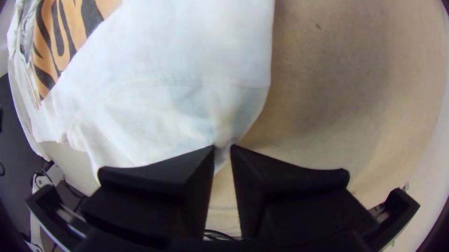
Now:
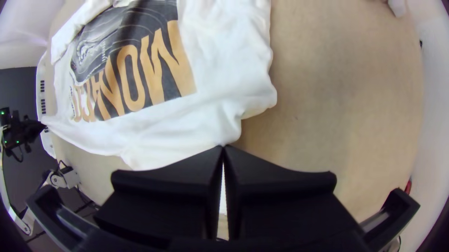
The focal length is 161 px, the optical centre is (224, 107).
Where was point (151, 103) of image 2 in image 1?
[75, 50]
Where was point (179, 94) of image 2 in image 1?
[101, 18]
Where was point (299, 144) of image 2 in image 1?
[328, 78]
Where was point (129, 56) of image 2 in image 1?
[55, 2]
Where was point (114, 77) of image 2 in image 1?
[42, 38]
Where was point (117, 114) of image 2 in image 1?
[54, 82]
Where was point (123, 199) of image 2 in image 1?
on the gripper
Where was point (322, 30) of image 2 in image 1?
out of view
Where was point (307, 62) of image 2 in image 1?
out of view
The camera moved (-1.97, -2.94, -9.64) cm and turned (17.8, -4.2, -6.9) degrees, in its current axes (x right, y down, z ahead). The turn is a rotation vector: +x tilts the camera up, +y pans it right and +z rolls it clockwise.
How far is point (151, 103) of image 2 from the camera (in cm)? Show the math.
Match in image 1: (75, 50)
Lens distortion: too large to triangulate
Estimated depth ≈ 20.9 cm
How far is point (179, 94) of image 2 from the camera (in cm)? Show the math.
Match in image 1: (101, 18)
Lens distortion: too large to triangulate
Estimated depth ≈ 19.7 cm
